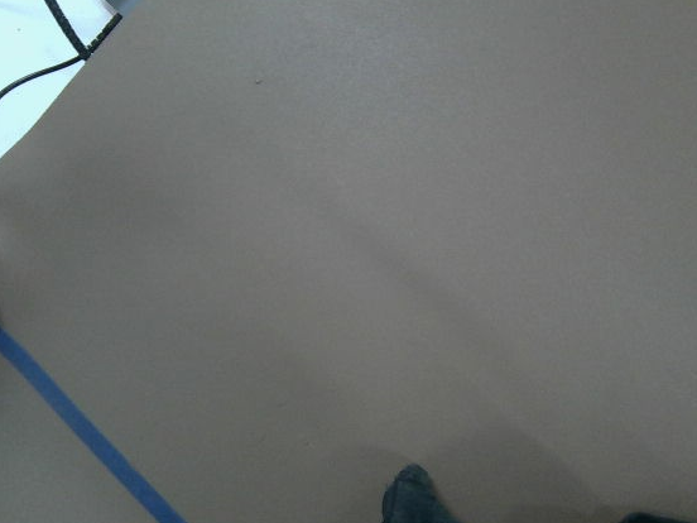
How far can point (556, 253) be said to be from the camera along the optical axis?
258 millimetres

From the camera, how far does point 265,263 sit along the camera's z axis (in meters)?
0.280

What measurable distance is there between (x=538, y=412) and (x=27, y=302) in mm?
254

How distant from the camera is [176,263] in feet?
0.944

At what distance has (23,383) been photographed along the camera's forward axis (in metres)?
0.295

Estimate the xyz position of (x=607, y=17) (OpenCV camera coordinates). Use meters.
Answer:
(0.118, -0.111, 0.264)

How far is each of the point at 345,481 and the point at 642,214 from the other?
0.581 ft

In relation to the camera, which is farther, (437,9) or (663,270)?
(437,9)

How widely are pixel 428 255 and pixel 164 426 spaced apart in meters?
0.150

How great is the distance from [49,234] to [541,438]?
256 millimetres

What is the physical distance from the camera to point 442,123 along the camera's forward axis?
27.2 centimetres

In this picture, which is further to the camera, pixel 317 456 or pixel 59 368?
pixel 59 368

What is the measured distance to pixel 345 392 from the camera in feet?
0.864

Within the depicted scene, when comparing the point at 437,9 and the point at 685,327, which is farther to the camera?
the point at 437,9

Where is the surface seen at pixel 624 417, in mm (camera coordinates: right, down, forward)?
(117, 66, 245)

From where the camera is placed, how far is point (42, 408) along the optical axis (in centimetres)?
29.3

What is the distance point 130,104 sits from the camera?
0.298 m

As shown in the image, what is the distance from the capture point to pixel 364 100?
0.916 ft

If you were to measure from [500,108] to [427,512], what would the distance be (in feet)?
0.607

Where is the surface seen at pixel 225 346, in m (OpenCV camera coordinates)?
(-0.059, 0.041, 0.279)
